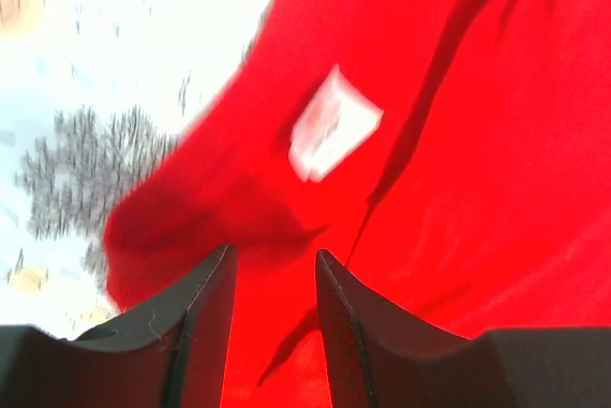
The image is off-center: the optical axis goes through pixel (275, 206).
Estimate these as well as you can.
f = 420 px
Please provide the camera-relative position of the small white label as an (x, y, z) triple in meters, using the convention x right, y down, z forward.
(0.020, -0.028, 0.131)
